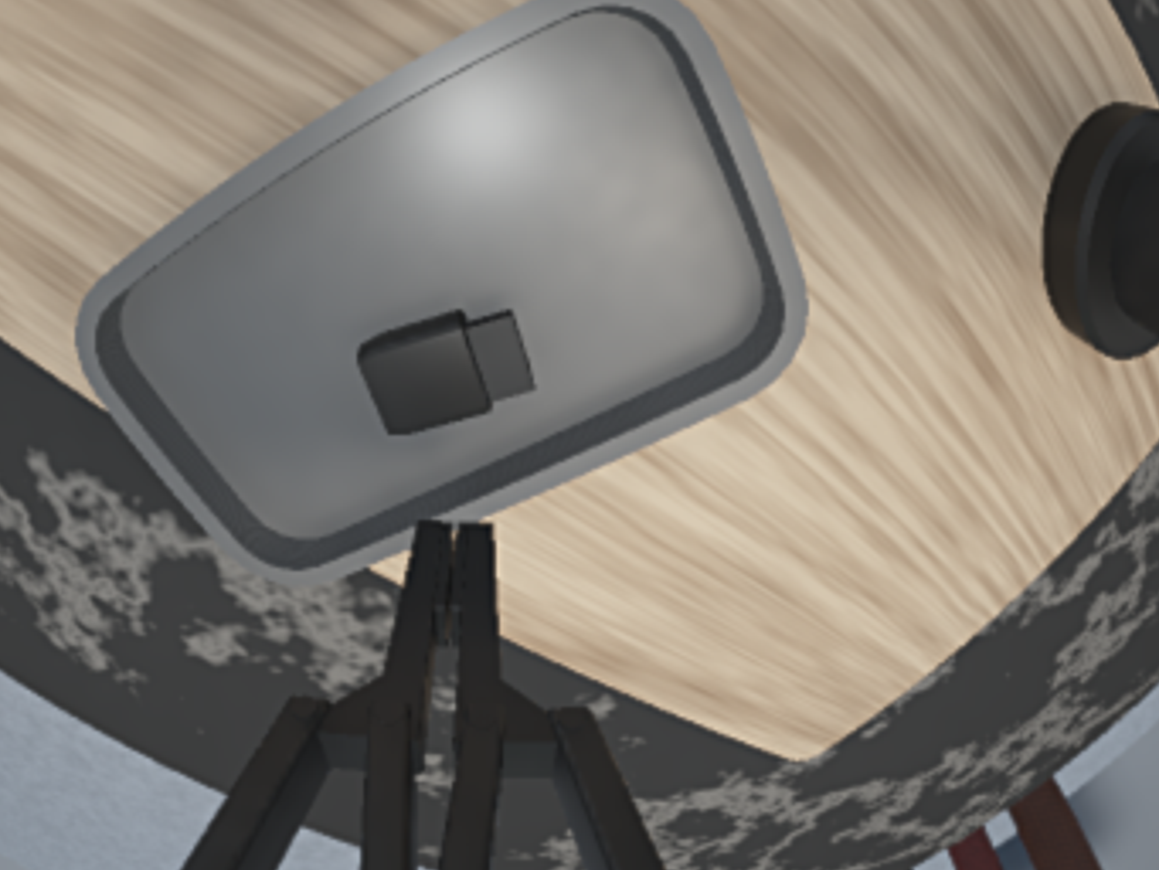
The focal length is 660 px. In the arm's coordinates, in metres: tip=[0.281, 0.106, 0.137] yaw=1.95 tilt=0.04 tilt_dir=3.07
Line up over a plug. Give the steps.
Plug: at (443, 368)
Where the gripper would land: (462, 452)
Error right in the image ≈ -0.004 m
Error up in the image ≈ 0.032 m
Image right, in the arm's axes = (cos(yaw), sin(yaw)) = (cos(1.95), sin(1.95)) = (-0.370, 0.929)
Image up, in the arm's axes = (-sin(yaw), cos(yaw)) = (-0.929, -0.370)
Move = error right × image right + error up × image up = -0.004 × (-0.370, 0.929) + 0.032 × (-0.929, -0.370) = (-0.028, -0.016) m
Target = tip + move = (0.281, 0.106) + (-0.028, -0.016) = (0.253, 0.090) m
Length of the move = √((-0.028)² + (-0.016)²) = 0.032 m
Lined up to begin with (within 0.02 m)? 0.032 ≥ 0.02, so no
